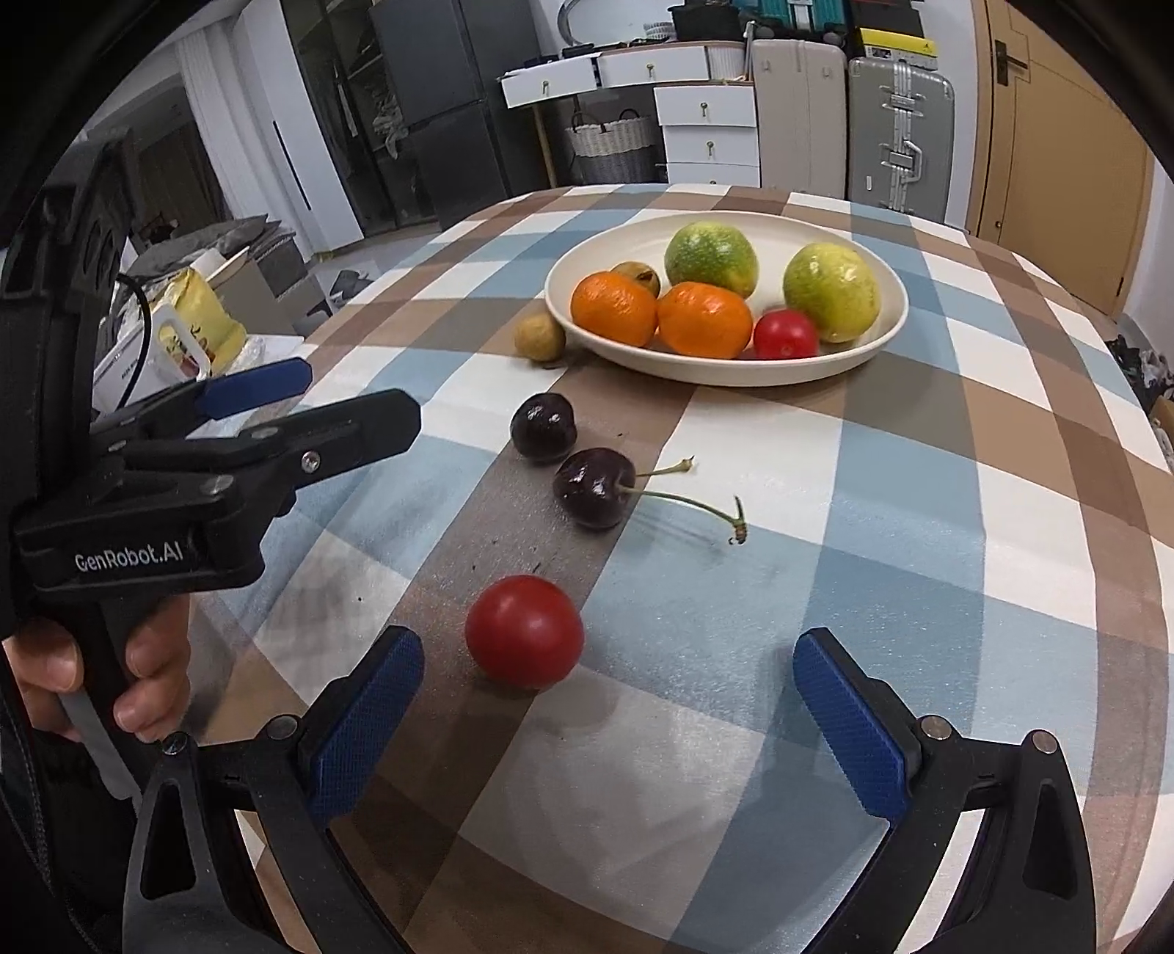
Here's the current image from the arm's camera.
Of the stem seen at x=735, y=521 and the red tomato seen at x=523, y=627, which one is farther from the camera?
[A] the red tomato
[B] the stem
[B]
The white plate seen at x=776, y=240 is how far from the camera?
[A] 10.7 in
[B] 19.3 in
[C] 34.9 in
[A]
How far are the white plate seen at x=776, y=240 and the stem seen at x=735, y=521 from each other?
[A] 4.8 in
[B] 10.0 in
[B]
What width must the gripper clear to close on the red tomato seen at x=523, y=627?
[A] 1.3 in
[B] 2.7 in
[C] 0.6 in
[A]
